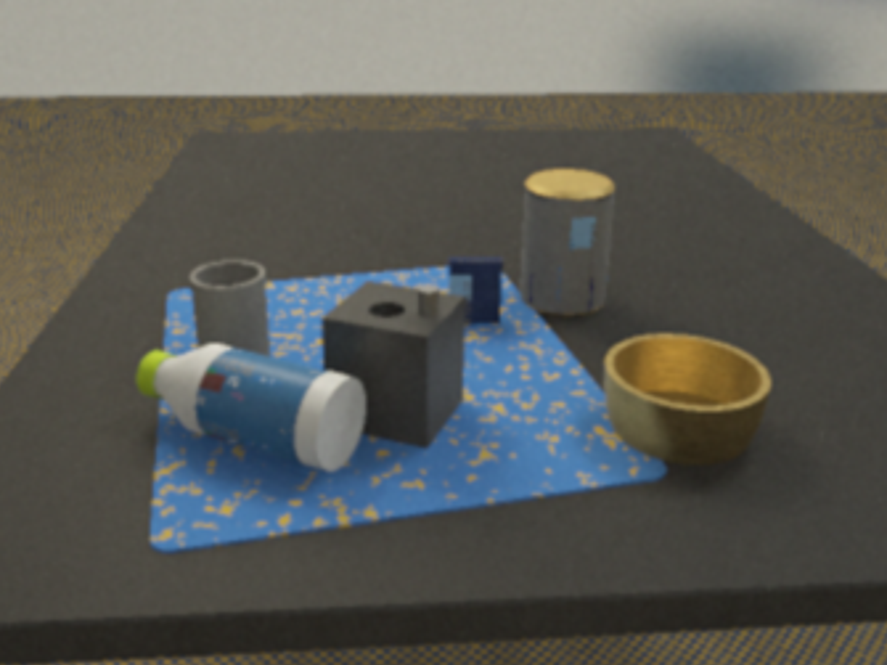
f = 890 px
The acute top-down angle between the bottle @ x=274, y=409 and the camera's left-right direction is 25°.
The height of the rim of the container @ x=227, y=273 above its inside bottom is 60 mm.
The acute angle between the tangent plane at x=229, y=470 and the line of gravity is 90°.
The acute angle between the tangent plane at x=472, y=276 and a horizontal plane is 89°.
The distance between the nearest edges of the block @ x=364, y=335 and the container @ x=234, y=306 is 84 mm.
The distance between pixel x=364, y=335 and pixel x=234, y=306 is 132 mm.
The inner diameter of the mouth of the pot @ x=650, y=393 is 94 mm.
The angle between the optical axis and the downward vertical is 64°.
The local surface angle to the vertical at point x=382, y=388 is 0°.
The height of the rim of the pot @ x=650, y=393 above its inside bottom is 39 mm.
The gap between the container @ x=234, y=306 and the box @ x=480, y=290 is 148 mm.
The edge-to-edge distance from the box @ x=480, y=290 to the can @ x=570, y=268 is 32 mm.
